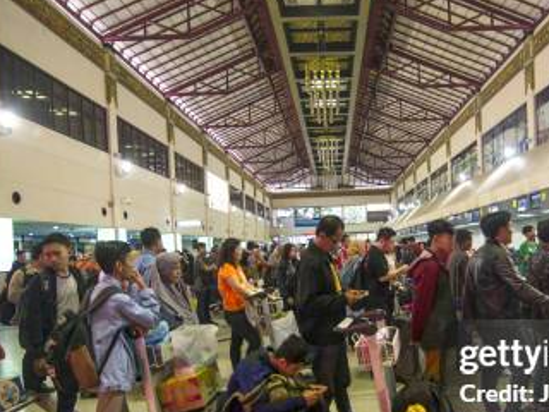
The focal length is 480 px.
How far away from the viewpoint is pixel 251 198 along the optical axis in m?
38.1

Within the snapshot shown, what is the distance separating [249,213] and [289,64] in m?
20.4

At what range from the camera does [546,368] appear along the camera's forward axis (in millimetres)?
3457

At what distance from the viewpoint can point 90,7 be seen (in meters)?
13.9

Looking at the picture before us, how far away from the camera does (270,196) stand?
154ft

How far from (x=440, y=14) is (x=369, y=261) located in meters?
12.3

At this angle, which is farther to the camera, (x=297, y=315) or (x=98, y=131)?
(x=98, y=131)

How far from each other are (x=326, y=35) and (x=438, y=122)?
1166cm

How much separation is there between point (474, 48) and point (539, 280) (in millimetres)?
14559

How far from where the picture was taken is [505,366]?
11.8 feet

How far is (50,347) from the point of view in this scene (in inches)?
133

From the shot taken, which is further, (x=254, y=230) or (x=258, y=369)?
(x=254, y=230)

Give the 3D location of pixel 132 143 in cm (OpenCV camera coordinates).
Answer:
(-463, -203, 1743)

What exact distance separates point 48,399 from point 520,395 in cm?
370

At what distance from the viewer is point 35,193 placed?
37.6 ft

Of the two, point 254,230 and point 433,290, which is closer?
point 433,290

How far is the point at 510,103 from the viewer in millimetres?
15097

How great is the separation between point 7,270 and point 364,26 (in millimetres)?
10861

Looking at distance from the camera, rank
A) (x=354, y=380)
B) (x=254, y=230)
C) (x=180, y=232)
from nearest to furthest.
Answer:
(x=354, y=380)
(x=180, y=232)
(x=254, y=230)

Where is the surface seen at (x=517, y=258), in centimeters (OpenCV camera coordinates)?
(500, 106, 917)

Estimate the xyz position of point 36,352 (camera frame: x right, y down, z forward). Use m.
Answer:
(-1.70, 1.08, 3.68)

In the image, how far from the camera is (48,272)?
3971 millimetres

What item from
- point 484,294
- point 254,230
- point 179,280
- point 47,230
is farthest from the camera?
point 254,230
